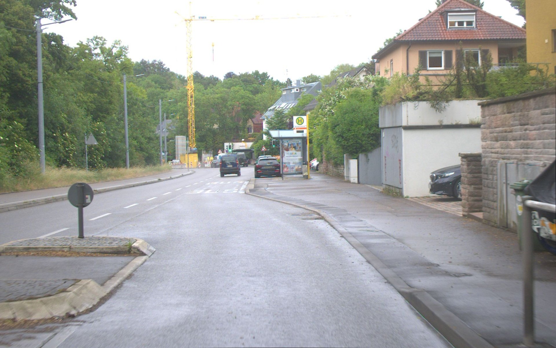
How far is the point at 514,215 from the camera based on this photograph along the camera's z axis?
17908 millimetres

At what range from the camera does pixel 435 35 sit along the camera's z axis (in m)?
65.5

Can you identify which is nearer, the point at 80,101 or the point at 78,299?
the point at 78,299

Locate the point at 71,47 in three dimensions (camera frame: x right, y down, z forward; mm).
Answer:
(-15739, -9429, 76450)

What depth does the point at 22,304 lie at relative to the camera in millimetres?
9101

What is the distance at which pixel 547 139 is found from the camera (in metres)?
15.9

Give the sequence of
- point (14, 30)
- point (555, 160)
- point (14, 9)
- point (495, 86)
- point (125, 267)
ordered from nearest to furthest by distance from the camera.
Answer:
point (125, 267) < point (555, 160) < point (495, 86) < point (14, 30) < point (14, 9)

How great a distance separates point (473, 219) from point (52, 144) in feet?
114

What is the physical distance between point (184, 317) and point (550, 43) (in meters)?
37.8

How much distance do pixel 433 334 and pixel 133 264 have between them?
19.2 ft

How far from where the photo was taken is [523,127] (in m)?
17.4

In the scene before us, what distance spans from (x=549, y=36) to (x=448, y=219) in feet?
83.0

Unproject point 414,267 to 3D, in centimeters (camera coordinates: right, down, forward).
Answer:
(182, 126, 1301)

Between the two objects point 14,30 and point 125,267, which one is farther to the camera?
point 14,30

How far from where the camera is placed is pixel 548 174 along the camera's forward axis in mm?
15882

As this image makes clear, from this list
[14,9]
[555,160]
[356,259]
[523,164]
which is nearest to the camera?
[356,259]

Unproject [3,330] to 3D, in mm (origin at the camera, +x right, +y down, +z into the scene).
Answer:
(-2358, 1371, 8590)

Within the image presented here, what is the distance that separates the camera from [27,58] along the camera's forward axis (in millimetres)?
61472

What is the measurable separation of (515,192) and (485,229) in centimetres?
105

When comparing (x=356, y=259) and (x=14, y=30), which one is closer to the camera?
(x=356, y=259)

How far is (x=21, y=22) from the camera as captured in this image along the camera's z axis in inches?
2388

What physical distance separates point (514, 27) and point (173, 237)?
52193 mm

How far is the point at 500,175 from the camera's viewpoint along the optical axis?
1901 cm
